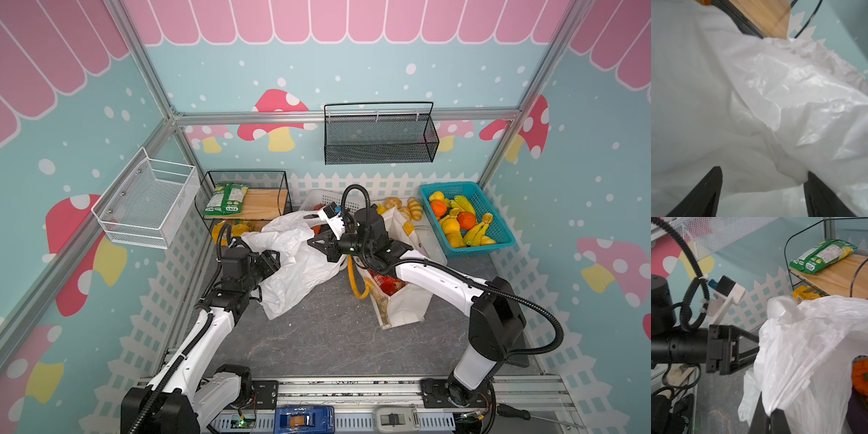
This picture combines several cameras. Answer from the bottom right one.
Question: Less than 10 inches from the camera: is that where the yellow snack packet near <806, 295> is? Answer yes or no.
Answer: no

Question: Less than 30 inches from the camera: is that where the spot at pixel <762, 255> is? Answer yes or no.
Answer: yes

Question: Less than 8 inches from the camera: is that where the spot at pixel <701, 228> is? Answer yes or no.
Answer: no

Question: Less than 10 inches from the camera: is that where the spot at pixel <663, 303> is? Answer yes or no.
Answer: yes

